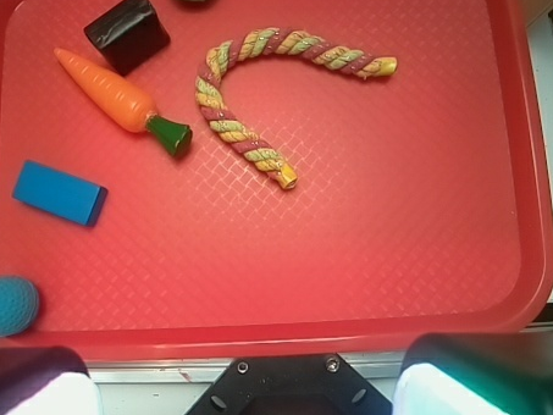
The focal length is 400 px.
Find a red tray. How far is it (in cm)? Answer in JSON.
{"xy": [474, 171], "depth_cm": 28.4}
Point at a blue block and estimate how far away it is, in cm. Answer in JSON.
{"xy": [60, 193], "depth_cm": 27.9}
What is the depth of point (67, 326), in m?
0.282
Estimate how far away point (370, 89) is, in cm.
29.1
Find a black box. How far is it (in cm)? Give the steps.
Position in the image: (127, 33)
Edge pixels: (102, 54), (156, 14)
Span in the image = √((156 − 102)² + (54 − 14)²) = 67 px
Real span ≈ 4.6 cm
Distance = focal length × real span ÷ span in the image = 400 × 4.6 ÷ 67 = 27.5 cm
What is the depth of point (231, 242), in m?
0.284
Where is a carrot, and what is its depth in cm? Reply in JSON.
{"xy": [114, 100], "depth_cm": 27.9}
